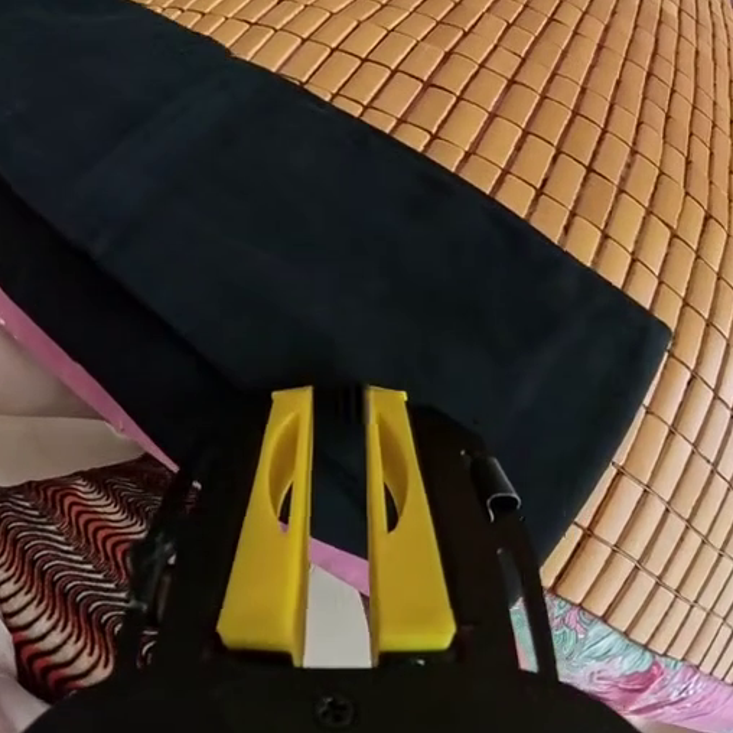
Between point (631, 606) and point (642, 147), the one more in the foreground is point (631, 606).
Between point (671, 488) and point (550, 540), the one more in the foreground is point (550, 540).
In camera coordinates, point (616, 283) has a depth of 21 cm.
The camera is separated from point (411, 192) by 19 cm.
